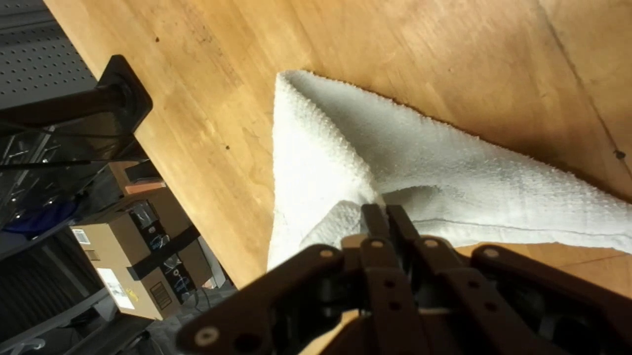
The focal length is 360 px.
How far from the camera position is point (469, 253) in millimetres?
296

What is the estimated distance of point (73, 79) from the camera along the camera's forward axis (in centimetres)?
107.1

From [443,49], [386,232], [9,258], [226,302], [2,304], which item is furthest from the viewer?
[9,258]

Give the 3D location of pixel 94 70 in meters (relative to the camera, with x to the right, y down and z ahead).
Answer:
(-0.299, -0.148, 0.487)

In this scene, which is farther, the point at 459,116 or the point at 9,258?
the point at 9,258

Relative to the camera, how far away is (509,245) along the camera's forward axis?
0.925 feet

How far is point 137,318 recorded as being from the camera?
230.0cm

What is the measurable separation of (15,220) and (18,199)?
837 mm

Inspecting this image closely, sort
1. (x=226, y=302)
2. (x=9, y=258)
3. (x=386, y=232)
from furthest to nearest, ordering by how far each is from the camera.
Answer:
1. (x=9, y=258)
2. (x=386, y=232)
3. (x=226, y=302)

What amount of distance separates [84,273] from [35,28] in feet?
4.249

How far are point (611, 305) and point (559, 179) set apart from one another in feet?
0.527

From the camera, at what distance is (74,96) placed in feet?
1.354

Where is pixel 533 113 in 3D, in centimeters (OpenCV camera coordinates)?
(14.2, -4.3, 23.7)

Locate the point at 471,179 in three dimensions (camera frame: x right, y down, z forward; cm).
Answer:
(11.0, 0.0, 25.9)

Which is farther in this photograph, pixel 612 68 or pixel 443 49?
pixel 443 49

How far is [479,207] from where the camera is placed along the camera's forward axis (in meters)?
0.266

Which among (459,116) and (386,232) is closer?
(386,232)

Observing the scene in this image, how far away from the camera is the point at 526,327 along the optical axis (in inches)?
3.10

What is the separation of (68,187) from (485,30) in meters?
2.436

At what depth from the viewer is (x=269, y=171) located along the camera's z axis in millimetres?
388

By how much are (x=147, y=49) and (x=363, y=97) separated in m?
0.276

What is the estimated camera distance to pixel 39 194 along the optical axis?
184.9cm

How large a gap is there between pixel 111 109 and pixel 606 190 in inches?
19.60
